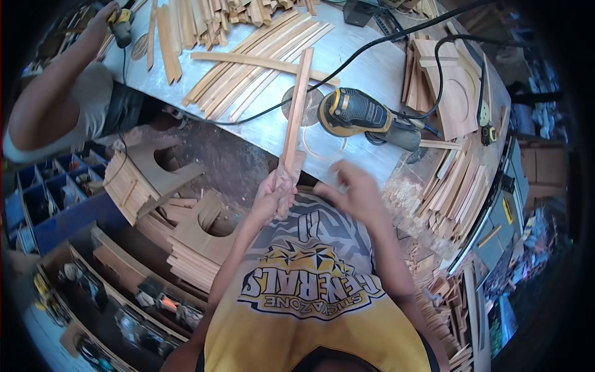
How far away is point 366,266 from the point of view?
39.1 centimetres

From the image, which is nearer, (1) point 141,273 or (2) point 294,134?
(2) point 294,134

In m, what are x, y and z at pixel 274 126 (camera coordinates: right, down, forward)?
(-0.039, -0.172, 0.455)

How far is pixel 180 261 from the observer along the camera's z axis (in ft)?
2.965

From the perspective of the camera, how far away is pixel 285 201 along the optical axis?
42.8 centimetres

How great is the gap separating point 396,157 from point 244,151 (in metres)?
1.031

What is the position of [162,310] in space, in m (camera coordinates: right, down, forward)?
(-0.650, 0.590, 0.681)

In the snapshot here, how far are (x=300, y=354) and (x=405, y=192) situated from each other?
0.527m

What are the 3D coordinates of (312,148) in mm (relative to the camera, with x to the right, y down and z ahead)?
(57, -118, 474)

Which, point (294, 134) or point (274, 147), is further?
point (274, 147)

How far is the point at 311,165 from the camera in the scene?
1.586ft

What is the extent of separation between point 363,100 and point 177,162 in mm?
1397

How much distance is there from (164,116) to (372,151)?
1049 mm

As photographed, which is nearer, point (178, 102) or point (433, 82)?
point (433, 82)

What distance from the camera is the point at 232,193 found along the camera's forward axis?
53.84 inches

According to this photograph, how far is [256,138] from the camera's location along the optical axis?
0.462 metres

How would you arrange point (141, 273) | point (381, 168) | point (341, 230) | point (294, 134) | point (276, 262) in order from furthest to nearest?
point (141, 273)
point (381, 168)
point (341, 230)
point (294, 134)
point (276, 262)

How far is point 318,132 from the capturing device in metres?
0.462

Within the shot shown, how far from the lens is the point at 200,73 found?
1.301ft

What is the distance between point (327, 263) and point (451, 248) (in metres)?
0.704

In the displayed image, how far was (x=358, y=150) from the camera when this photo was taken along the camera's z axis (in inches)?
18.63

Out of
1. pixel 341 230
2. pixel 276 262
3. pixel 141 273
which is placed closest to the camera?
pixel 276 262

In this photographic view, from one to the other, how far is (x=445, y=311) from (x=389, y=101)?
2.221 meters
